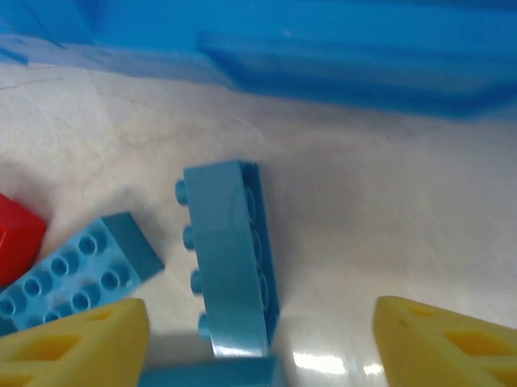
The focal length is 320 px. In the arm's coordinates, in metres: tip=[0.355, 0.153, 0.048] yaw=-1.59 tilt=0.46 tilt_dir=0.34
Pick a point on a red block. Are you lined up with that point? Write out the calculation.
Red block: pixel (22, 229)
Spot straight below the gripper: (265, 300)
Offset right in the image ≈ -0.108 m
Offset up in the image ≈ 0.020 m
Image right, in the arm's axes = (cos(yaw), sin(yaw)) = (cos(-1.59), sin(-1.59)) = (-0.019, -1.000)
Image up, in the arm's axes = (-sin(yaw), cos(yaw)) = (1.000, -0.019)
Move = offset right × image right + offset up × image up = -0.108 × (-0.019, -1.000) + 0.020 × (1.000, -0.019) = (0.022, 0.108) m
Target = tip + move = (0.355, 0.153) + (0.022, 0.108) = (0.377, 0.261) m
Distance to move = √(0.022² + 0.108²) = 0.110 m
Lined up (within 0.02 m)? 0.110 ≥ 0.02, so no
